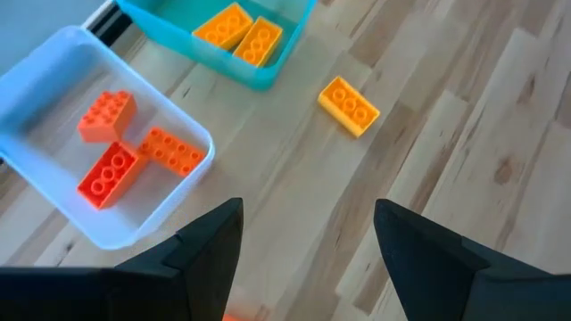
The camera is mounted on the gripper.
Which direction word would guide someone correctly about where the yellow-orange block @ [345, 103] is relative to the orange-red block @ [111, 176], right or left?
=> right
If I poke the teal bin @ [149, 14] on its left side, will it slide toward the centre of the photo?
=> yes
